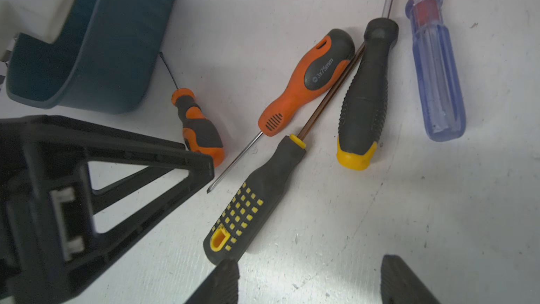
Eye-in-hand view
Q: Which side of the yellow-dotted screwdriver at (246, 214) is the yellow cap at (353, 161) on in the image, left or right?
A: right
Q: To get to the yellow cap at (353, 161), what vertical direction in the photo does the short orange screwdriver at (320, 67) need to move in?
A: down
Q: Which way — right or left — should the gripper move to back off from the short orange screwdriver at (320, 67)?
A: left
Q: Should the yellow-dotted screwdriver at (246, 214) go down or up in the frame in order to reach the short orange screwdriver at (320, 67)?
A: up
